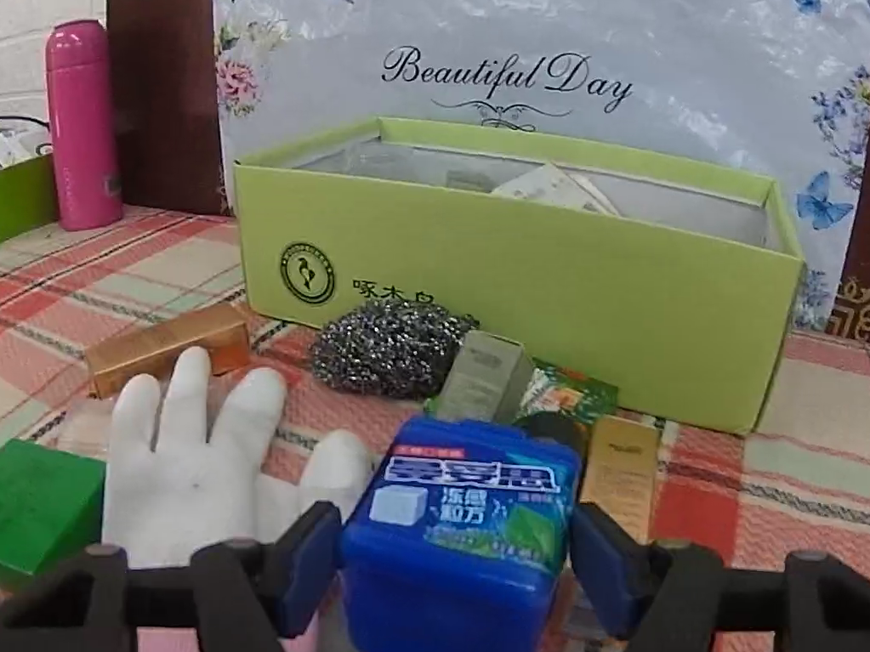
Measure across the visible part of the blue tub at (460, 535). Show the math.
Actual size ≈ 4.3 cm
Opposite edges: (352, 514), (558, 579)
Size in pixels = √((558 − 352)² + (579 − 514)²) = 216 px
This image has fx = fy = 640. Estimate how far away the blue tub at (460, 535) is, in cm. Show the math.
Distance from the camera = focal length × actual size ÷ size in pixels = 640 × 4.3 ÷ 216 = 12.7 cm
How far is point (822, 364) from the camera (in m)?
0.328
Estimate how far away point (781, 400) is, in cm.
29.7
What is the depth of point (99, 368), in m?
0.266
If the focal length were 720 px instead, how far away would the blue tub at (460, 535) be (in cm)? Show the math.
Distance from the camera = focal length × actual size ÷ size in pixels = 720 × 4.3 ÷ 216 = 14.3 cm
